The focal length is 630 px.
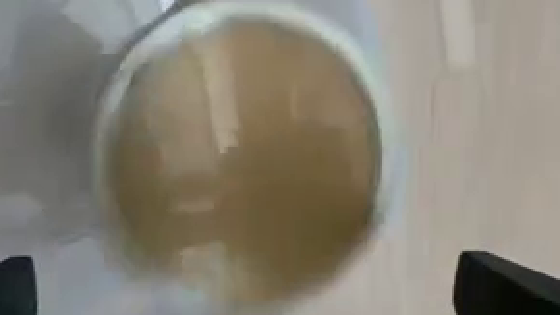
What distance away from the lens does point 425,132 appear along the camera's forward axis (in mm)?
257

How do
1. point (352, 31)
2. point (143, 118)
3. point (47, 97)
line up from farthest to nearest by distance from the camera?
point (352, 31)
point (47, 97)
point (143, 118)

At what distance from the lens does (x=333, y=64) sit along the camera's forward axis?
118 mm

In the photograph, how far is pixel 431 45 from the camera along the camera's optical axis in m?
0.25

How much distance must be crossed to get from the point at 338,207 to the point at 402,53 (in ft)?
0.46

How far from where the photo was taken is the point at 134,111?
10.6 centimetres

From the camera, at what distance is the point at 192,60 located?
109mm

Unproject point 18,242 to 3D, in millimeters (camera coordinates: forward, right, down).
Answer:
(210, -92, 30)

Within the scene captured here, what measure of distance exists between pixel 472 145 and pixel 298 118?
15.9 centimetres

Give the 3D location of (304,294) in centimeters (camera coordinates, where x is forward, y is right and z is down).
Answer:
(11.8, 0.4, 2.6)

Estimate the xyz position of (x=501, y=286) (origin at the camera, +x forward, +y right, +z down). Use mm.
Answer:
(101, 33, 20)

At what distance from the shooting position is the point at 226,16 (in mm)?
109

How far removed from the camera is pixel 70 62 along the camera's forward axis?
209mm

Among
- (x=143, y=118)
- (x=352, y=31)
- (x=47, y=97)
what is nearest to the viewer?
(x=143, y=118)

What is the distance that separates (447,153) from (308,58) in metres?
0.16

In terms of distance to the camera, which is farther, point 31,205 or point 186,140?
point 31,205

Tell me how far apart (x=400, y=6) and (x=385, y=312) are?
4.72 inches

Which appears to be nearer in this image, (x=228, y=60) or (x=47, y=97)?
(x=228, y=60)

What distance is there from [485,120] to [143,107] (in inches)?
7.46

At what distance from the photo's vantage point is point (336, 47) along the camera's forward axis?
0.12 metres

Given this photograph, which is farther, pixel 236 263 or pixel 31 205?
pixel 31 205

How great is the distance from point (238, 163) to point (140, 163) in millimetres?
21

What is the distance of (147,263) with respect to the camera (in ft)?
0.35
